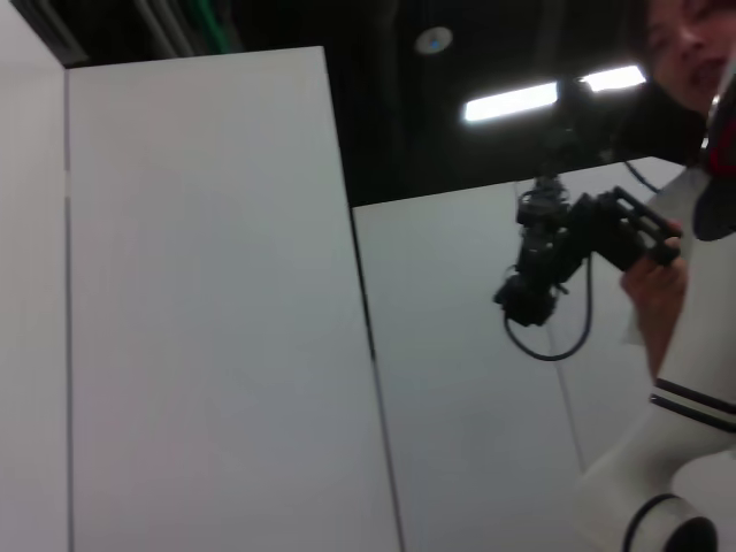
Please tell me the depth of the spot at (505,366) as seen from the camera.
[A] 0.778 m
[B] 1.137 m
[B] 1.137 m

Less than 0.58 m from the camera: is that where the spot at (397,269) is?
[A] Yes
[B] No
[B] No

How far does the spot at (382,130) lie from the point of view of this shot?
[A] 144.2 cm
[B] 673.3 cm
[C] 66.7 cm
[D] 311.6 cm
[D] 311.6 cm

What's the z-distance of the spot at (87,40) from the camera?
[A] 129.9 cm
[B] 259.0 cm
[B] 259.0 cm

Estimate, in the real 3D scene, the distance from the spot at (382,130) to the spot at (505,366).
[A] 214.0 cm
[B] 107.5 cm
[A] 214.0 cm

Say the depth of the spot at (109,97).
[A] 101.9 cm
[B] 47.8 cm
[A] 101.9 cm

